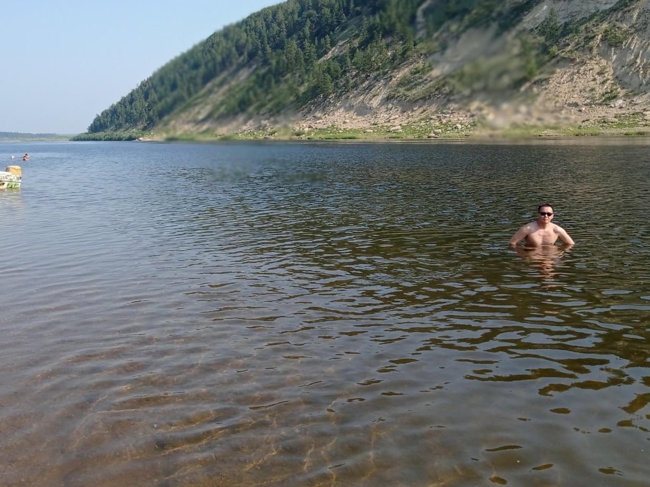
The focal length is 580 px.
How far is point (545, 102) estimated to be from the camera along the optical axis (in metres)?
41.1

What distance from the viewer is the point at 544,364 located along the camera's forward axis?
1058 centimetres

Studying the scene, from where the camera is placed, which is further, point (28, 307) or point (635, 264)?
point (635, 264)

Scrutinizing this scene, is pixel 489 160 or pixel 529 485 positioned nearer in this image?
pixel 529 485

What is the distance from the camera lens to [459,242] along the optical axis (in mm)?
20810

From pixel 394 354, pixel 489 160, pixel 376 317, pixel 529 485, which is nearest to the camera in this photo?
pixel 529 485

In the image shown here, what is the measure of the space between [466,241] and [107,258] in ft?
40.0

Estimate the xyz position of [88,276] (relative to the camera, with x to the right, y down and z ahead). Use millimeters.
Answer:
(-6868, 974, 16456)

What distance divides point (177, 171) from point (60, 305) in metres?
49.2

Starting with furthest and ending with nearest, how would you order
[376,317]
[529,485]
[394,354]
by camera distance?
[376,317]
[394,354]
[529,485]

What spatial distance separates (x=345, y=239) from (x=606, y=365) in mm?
12295

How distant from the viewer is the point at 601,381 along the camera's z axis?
9924mm

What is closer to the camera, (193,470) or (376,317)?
(193,470)

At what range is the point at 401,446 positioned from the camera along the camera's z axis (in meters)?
7.86

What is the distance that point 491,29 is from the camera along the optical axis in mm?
42736

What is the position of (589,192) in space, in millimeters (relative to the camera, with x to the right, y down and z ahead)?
(13879, -2805, 32512)

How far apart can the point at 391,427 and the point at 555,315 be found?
251 inches

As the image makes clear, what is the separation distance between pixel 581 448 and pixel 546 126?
37.9 m

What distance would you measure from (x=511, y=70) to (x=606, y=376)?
1270 inches

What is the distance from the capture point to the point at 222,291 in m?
15.2

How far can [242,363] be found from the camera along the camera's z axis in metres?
10.5

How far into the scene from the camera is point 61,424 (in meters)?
8.10

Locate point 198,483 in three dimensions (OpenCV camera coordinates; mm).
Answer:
(-1481, 2763, 6892)
